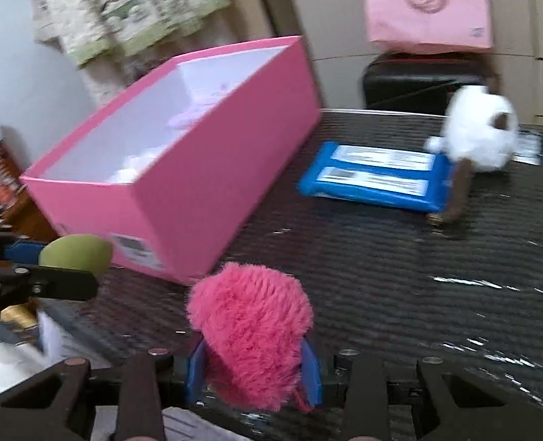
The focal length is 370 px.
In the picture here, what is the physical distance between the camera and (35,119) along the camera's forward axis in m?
1.318

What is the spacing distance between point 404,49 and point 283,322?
0.941m

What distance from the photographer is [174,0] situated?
102.6 cm

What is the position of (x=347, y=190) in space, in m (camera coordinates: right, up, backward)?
(0.064, 0.026, -0.316)

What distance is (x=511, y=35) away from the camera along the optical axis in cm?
79.9

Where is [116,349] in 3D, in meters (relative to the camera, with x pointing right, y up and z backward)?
(-0.121, -0.100, -0.268)

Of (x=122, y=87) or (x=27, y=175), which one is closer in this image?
(x=27, y=175)

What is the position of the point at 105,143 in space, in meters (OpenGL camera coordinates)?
(-0.200, 0.096, -0.424)

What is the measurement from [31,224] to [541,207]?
4.181ft

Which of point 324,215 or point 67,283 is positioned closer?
point 67,283

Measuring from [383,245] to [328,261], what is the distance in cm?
4.4

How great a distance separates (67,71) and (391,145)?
5.068 feet

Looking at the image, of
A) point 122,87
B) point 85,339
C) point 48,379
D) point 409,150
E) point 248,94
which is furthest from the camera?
point 122,87

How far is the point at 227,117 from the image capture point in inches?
12.08

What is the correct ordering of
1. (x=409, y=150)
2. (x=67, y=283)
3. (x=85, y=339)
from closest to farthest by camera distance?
1. (x=67, y=283)
2. (x=85, y=339)
3. (x=409, y=150)

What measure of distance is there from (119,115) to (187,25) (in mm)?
814

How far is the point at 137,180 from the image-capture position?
238 millimetres

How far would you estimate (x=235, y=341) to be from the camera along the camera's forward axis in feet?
0.402

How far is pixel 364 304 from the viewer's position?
24.4 centimetres

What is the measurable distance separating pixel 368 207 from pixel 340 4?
90.6 centimetres

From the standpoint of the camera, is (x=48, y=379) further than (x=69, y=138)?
No

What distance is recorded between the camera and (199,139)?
11.10 inches

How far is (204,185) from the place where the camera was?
29.5 centimetres
